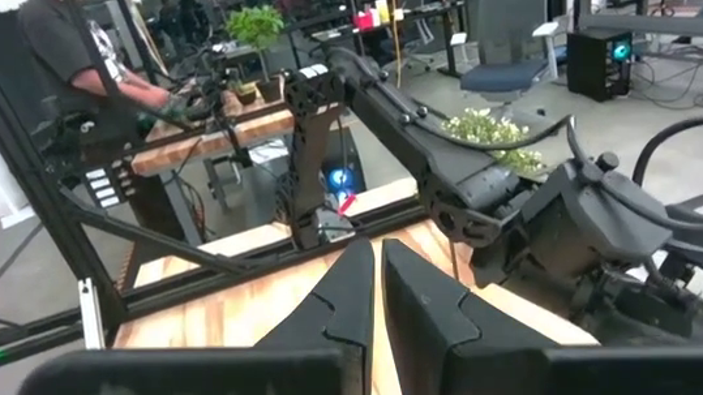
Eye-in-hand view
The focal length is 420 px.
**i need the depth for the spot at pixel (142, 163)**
It's about 1.76m away.

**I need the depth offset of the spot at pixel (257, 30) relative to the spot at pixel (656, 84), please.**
Close to -1.86m.

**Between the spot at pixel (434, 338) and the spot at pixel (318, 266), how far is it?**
Looks like 0.74m.

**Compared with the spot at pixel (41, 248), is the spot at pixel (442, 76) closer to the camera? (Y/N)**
N.

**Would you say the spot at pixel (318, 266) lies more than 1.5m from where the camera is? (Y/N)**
N.

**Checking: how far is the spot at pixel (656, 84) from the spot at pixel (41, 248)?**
The distance is about 5.61m.

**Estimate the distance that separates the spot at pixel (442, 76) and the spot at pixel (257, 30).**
My estimate is 3.86m.

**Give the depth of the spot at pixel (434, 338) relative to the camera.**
Approximately 0.06m.

